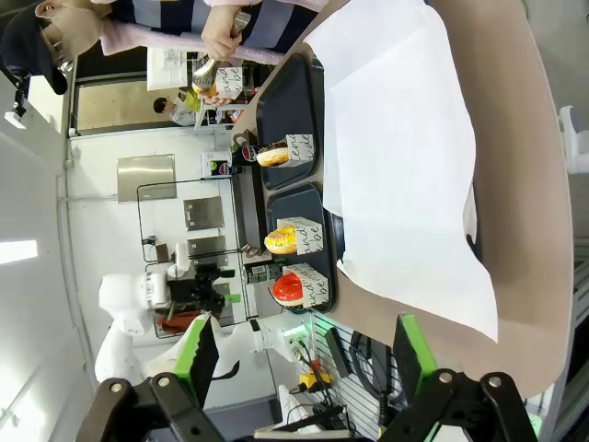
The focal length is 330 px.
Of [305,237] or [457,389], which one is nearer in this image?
[457,389]

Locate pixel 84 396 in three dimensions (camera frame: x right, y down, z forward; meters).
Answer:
(-1.675, 1.340, 2.024)

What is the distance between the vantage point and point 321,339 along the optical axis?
1056 millimetres

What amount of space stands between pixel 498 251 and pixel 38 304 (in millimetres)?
2394

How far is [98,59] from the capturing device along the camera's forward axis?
250.7 cm

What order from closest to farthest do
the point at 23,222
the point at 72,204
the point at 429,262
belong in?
the point at 429,262 → the point at 23,222 → the point at 72,204

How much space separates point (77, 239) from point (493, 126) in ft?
9.42

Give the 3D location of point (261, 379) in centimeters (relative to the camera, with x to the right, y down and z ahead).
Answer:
(-26.8, 122.1, 247.5)

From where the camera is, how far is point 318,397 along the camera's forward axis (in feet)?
3.45

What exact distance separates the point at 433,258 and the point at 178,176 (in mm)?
2612

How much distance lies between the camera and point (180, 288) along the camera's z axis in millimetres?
744

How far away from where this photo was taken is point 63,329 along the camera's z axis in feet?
6.49

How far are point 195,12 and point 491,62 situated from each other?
2.154 ft

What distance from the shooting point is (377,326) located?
0.51m

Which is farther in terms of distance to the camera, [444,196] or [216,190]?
[216,190]

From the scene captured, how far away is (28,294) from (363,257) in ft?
6.92

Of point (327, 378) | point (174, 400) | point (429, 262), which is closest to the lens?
point (174, 400)

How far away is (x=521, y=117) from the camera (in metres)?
0.25

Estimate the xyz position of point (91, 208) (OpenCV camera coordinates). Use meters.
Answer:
(-1.677, -0.156, 2.388)

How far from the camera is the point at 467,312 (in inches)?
11.88

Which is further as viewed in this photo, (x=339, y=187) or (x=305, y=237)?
(x=305, y=237)

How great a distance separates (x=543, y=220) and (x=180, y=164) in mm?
2757

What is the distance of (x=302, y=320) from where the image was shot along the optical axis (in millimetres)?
1145
